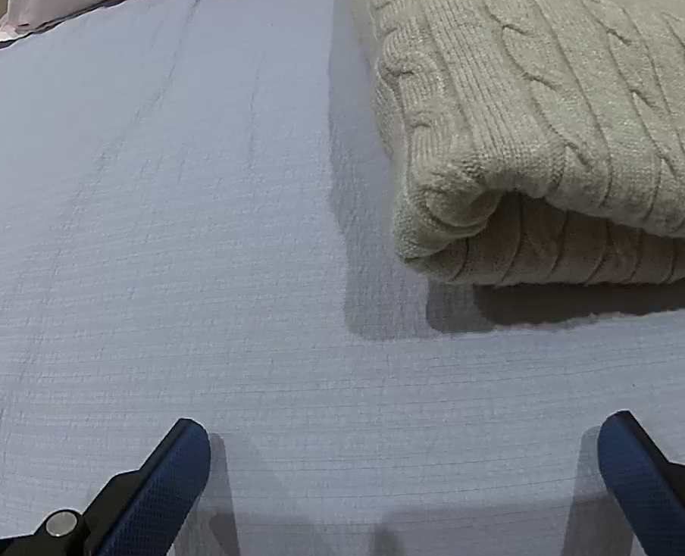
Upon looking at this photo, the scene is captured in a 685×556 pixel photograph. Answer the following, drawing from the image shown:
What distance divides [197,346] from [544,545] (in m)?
0.11

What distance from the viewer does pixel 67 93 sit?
195 millimetres

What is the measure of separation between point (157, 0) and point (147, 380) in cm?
23.0

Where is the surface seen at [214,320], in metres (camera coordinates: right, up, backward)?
(-0.038, -0.012, -0.135)

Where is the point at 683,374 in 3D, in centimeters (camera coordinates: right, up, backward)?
(10.0, -2.9, -11.0)

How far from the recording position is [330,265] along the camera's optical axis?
14.0 centimetres

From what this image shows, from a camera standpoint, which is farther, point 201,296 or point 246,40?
point 246,40

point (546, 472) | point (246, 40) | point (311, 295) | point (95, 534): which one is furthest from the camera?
point (246, 40)

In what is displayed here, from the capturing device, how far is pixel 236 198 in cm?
15.4

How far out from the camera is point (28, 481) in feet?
0.37

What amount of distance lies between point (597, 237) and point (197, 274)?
0.12 m

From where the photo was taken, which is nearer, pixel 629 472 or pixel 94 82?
pixel 629 472

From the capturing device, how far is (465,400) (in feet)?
0.38

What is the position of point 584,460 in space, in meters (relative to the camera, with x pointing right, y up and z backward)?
(0.062, -0.048, -0.103)

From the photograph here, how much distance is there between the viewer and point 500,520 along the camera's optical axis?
0.10 metres

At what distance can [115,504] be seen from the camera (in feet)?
0.24

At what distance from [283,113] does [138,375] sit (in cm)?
10.5

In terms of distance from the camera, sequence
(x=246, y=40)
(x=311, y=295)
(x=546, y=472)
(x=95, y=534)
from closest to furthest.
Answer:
(x=95, y=534), (x=546, y=472), (x=311, y=295), (x=246, y=40)

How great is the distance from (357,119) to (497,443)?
11.8 centimetres

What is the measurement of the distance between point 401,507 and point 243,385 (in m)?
0.05

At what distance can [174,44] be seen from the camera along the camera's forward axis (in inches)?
7.80

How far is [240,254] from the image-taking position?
14.5cm

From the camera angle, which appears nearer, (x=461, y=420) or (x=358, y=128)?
(x=461, y=420)
